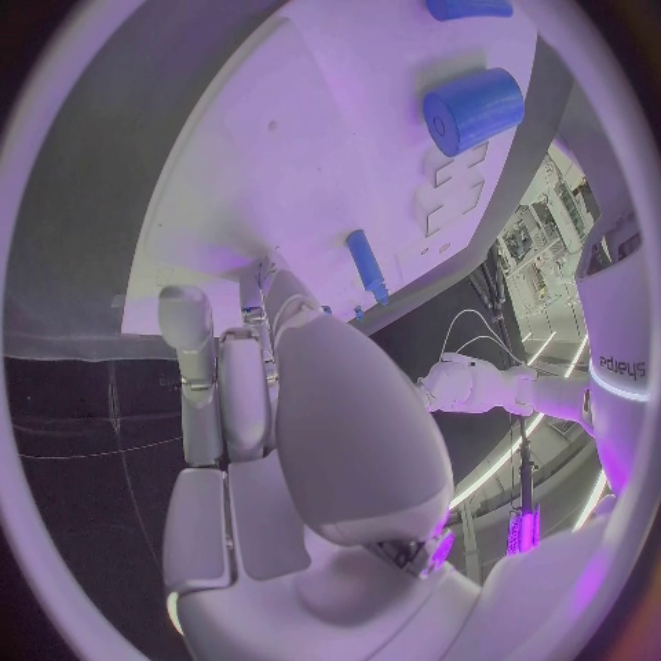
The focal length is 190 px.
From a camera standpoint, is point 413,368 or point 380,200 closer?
point 380,200

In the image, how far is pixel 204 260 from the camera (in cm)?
11.6

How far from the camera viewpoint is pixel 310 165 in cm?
9.1

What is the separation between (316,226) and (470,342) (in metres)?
0.804

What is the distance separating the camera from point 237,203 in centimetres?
9.2

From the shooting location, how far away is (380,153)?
9.6 centimetres

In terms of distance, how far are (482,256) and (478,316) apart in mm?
245

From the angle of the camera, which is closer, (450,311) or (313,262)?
(313,262)

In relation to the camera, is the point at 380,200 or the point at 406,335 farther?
the point at 406,335

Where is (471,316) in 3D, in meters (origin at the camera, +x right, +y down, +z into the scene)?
(0.619, -0.046, 0.631)

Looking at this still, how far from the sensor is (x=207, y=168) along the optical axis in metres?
0.067

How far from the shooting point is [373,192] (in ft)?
0.407

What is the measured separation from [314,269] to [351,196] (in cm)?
7.7

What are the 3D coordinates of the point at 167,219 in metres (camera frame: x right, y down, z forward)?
(-0.087, -0.049, 0.074)

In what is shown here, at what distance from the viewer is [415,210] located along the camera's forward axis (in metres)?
0.155

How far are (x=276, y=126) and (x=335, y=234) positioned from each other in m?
0.093

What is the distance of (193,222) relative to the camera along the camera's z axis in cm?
8.6

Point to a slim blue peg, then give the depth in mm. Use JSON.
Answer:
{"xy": [366, 266], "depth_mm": 133}
